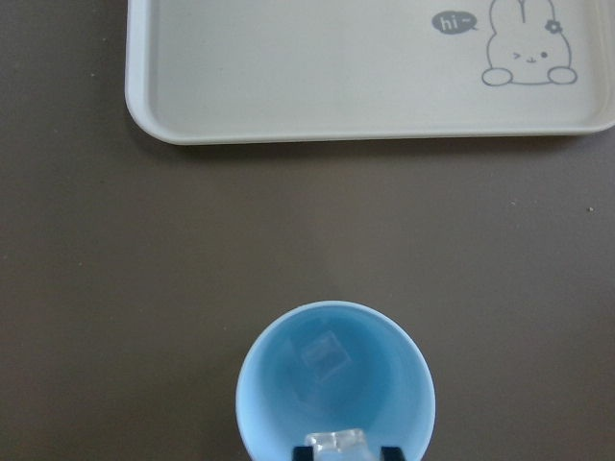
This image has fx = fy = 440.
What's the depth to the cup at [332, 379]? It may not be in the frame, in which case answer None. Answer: Roughly 249 mm
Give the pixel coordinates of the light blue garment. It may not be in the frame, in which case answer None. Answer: None
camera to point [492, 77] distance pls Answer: Roughly 278 mm
